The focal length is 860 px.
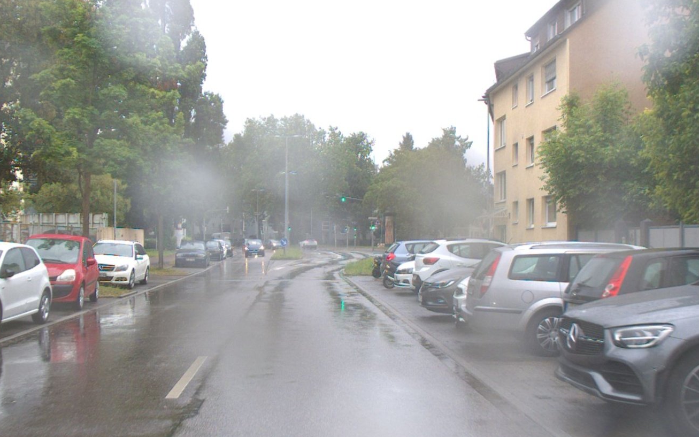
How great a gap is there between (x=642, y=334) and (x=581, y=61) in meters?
28.5

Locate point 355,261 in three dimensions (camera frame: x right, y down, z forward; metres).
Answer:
(0.27, 1.86, 39.06)

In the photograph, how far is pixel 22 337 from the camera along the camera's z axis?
45.6 feet

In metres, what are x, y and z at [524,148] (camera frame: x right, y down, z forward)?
(8.00, -3.04, 40.08)

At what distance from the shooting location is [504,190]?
4492 centimetres

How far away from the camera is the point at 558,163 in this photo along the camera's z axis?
104ft

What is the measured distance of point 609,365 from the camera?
7079mm

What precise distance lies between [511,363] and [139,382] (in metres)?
4.69

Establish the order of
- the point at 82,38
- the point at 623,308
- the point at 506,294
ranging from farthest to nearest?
1. the point at 82,38
2. the point at 506,294
3. the point at 623,308

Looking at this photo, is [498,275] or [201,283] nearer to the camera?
[498,275]

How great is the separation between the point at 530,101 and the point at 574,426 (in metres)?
33.8

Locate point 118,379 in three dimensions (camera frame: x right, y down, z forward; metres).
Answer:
(-2.53, 1.69, 9.36)

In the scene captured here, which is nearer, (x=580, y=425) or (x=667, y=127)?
(x=580, y=425)

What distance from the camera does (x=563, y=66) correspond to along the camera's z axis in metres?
34.4

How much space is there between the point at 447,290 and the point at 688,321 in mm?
9926

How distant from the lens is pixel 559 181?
31.3m

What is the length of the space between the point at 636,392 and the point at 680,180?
1874 centimetres

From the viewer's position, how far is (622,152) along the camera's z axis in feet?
96.2

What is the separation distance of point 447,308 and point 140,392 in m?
9.02

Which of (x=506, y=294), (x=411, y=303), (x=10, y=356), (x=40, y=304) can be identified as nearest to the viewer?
(x=506, y=294)

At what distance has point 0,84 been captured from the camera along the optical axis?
3419 centimetres

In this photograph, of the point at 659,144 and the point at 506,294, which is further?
the point at 659,144

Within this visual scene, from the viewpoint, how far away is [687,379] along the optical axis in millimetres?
6053
